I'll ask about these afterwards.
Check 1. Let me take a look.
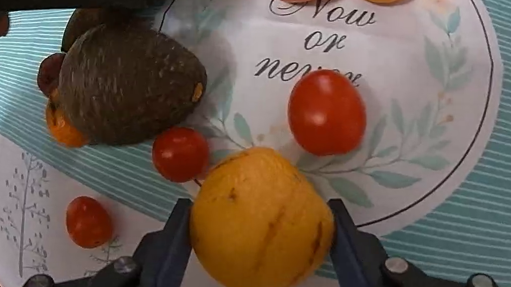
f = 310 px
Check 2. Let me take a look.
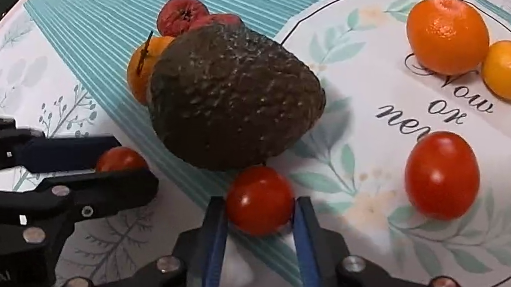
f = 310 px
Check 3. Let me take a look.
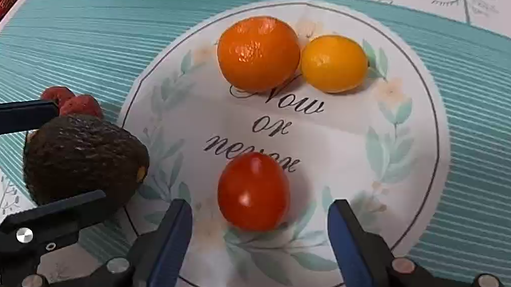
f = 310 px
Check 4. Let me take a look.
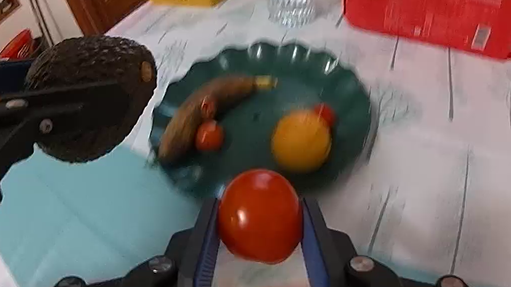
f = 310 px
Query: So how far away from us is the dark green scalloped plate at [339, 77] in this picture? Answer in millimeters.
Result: 352 millimeters
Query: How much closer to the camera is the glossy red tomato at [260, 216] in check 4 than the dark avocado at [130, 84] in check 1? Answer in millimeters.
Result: 22 millimeters
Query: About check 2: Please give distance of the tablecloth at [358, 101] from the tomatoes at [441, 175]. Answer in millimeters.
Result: 62 millimeters
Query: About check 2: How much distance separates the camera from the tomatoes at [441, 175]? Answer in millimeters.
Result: 101 millimeters
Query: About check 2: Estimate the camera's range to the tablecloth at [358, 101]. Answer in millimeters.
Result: 151 millimeters
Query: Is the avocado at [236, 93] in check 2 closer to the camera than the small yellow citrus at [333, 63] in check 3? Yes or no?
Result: yes
